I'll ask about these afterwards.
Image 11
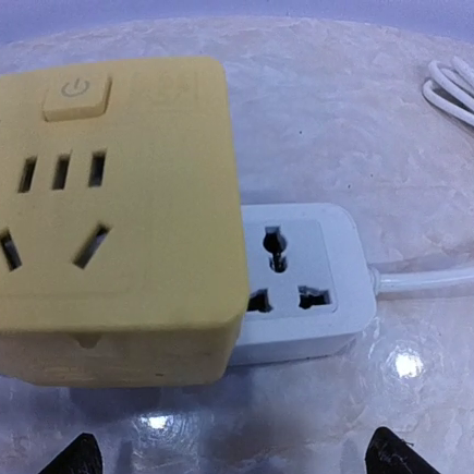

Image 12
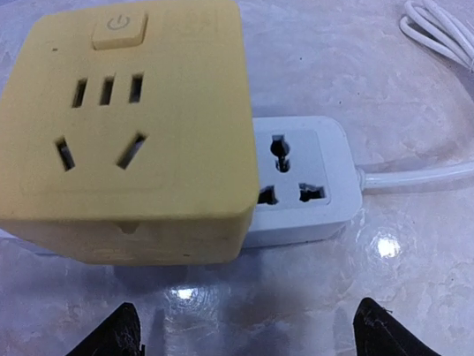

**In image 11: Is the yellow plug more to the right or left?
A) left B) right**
A)

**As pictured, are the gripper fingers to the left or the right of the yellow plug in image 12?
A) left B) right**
B)

